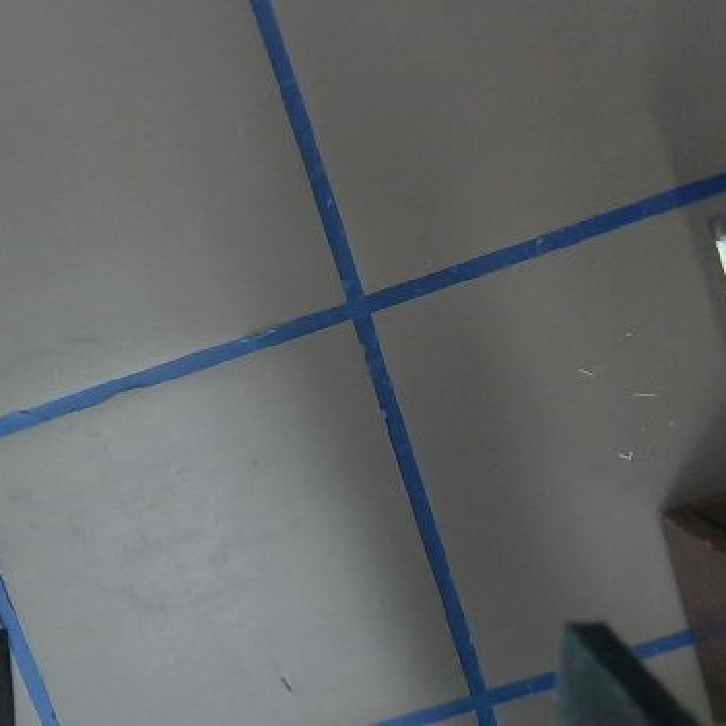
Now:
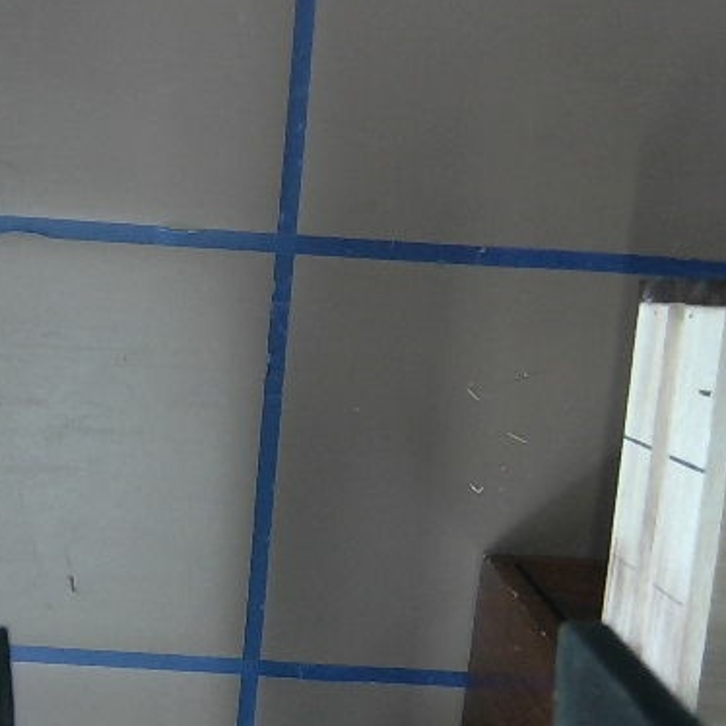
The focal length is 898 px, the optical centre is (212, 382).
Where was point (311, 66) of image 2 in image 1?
[318, 145]
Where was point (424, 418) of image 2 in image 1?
[549, 411]
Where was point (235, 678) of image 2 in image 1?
[470, 716]
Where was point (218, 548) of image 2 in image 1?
[407, 603]
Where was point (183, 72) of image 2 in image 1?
[208, 197]
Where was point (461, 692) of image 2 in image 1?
[690, 650]
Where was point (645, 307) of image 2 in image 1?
[723, 245]
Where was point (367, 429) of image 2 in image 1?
[501, 442]
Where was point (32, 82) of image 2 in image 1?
[81, 260]
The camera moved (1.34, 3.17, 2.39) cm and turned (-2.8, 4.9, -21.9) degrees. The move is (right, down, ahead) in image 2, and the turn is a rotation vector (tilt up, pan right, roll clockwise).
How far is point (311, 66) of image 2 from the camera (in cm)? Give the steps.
Same point in image 1: (318, 145)
Lens distortion: small
Without the rotation = (318, 145) rotated by (2.8, -4.9, 21.9) degrees = (332, 144)
Disparity in y = 144 − 66 = 78 px
Pixels from centre = 144 − 382 = -238 px
Depth = (focal length × move down − pixels from centre × move ahead) ÷ disparity = (898 × 3.17 − (-238) × 2.39) ÷ 78 = (2846.66 − (-568.82)) ÷ 78 = 3415.48 ÷ 78 = 43.8 cm
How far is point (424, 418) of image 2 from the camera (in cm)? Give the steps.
Same point in image 1: (549, 411)
Lens distortion: small
Without the rotation = (549, 411) rotated by (2.8, -4.9, 21.9) degrees = (439, 474)
Disparity in y = 474 − 418 = 56 px
Pixels from centre = 474 − 382 = 92 px
Depth = (focal length × move down − pixels from centre × move ahead) ÷ disparity = (898 × 3.17 − 92 × 2.39) ÷ 56 = (2846.66 − 219.88) ÷ 56 = 2626.78 ÷ 56 = 46.9 cm
